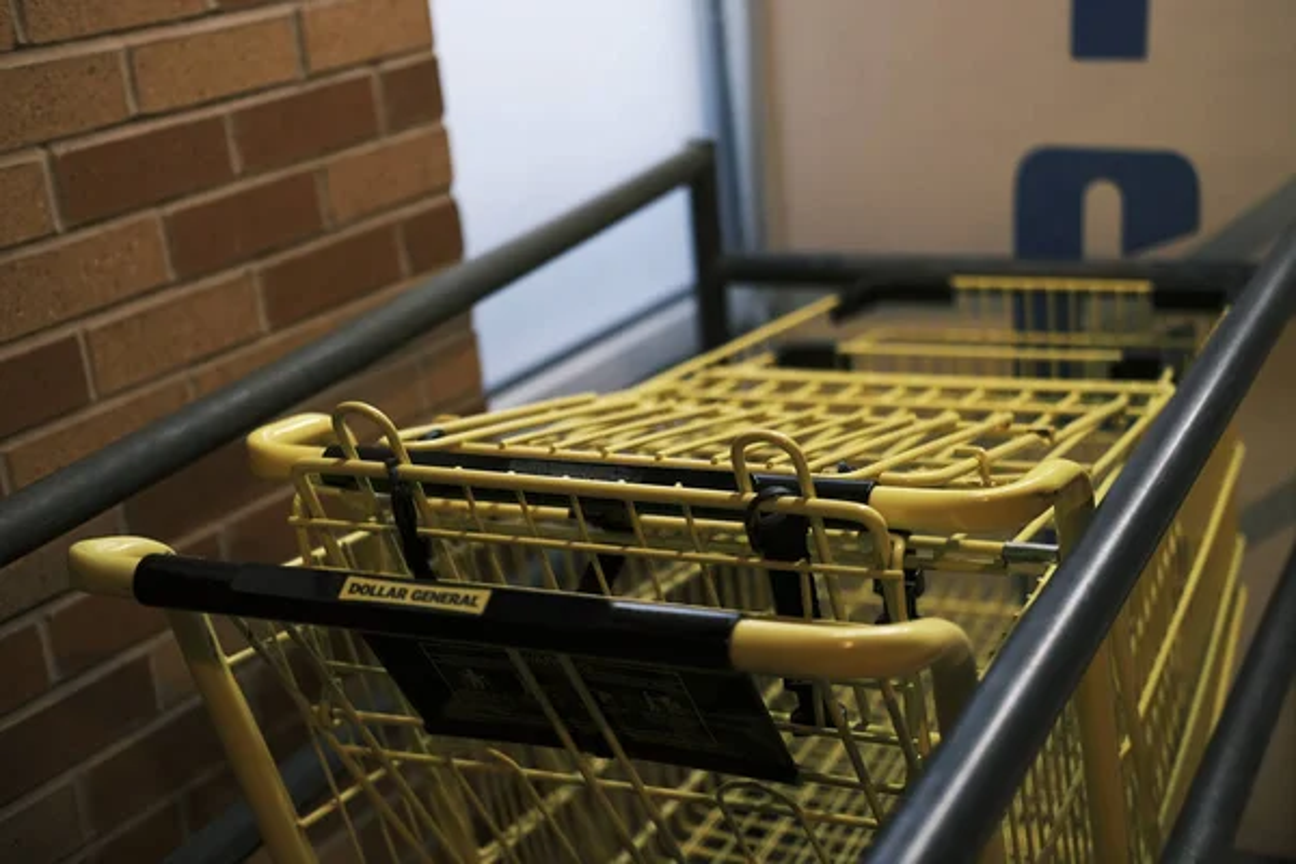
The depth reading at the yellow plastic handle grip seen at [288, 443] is 1.94 m.
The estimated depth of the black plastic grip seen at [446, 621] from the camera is 1.67 m.
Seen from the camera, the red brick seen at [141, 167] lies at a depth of 2.20 m.
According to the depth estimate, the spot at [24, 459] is 2.11 m from the camera.
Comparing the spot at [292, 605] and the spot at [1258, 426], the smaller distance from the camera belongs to the spot at [292, 605].
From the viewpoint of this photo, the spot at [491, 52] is 2.70 m away.
